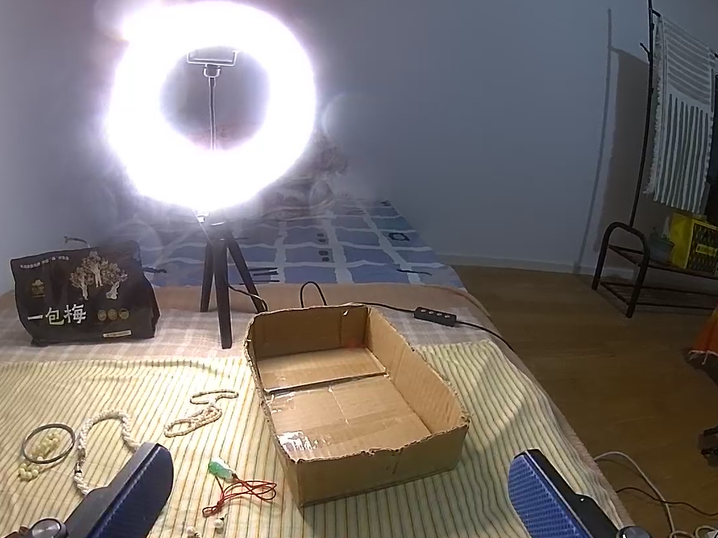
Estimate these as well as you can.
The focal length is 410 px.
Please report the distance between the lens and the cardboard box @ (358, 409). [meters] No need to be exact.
About 0.44 m

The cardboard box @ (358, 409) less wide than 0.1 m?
No

